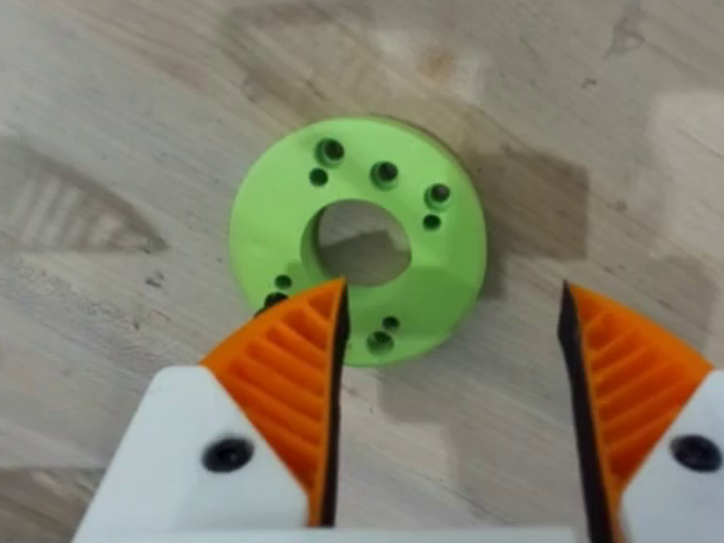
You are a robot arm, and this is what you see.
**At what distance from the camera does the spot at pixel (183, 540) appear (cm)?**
10.0 centimetres

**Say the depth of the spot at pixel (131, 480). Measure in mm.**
114 millimetres

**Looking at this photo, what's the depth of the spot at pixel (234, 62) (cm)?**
23.3 centimetres

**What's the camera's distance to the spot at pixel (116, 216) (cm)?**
25.9 centimetres

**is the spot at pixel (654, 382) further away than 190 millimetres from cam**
nope

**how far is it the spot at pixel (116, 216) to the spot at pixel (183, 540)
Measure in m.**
0.182 metres

